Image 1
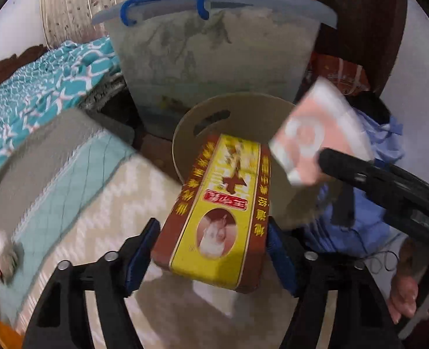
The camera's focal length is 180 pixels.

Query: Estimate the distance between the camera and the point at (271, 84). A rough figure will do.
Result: I'd say 10 in.
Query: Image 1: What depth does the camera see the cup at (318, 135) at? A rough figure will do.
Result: 5 in from the camera.
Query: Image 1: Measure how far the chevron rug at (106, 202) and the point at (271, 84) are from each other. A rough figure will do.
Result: ~11 in
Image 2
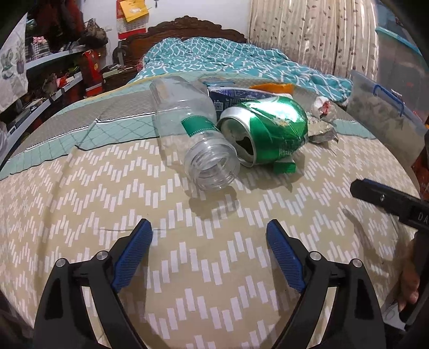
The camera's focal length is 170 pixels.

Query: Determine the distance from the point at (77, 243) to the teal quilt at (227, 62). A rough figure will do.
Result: ~50 in
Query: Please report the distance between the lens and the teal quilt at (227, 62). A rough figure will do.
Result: About 37 in.
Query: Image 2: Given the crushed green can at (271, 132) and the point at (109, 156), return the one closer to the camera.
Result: Looks like the crushed green can at (271, 132).
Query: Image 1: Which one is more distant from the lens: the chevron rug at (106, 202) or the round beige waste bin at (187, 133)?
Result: It's the round beige waste bin.
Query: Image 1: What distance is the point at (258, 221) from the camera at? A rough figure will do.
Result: It's about 4 in away.
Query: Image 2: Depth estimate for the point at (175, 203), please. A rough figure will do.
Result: Close to 5 in.
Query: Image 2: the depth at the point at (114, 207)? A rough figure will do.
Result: The depth is 5 in.
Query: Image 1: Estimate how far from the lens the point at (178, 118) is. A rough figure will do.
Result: It's roughly 15 in from the lens.
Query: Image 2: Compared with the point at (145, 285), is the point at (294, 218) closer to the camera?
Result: No.
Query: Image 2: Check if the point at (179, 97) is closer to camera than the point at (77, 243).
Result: No.
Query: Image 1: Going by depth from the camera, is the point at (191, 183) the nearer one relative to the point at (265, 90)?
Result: Yes.
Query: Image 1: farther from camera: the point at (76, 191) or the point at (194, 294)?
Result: The point at (76, 191) is deeper.
